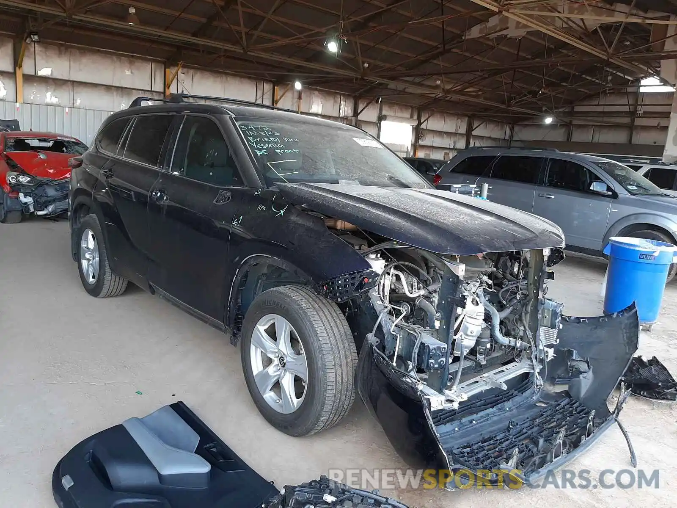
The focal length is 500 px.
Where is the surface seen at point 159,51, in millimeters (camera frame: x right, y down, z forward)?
(-5269, -5967, 14773)

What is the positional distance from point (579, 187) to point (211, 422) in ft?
21.5

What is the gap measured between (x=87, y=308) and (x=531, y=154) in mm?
6723

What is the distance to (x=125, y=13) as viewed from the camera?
40.0ft

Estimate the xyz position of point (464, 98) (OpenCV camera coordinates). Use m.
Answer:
(4.80, -5.93, 19.06)

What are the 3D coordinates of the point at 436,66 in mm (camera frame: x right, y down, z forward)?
(3462, -6604, 17641)

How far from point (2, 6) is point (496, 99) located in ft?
61.1

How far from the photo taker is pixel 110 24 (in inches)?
441

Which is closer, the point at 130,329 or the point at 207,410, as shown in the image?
the point at 207,410

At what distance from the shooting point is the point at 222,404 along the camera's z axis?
300 cm

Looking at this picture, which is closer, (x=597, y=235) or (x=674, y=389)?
(x=674, y=389)

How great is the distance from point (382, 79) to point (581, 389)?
14.2 metres

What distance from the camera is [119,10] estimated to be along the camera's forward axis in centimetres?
1205

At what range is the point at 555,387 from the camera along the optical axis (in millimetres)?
3314

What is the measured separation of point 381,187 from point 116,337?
2340 mm

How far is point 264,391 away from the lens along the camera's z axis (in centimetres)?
276

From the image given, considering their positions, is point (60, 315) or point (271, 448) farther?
point (60, 315)

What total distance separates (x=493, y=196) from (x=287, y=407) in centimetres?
655

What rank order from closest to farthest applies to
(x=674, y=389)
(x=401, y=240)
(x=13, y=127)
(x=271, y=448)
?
(x=401, y=240) < (x=271, y=448) < (x=674, y=389) < (x=13, y=127)

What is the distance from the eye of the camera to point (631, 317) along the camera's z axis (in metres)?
3.16

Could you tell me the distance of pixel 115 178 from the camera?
393cm

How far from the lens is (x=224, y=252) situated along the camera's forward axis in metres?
2.90

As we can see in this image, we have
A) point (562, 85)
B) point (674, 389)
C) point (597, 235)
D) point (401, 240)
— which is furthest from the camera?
point (562, 85)
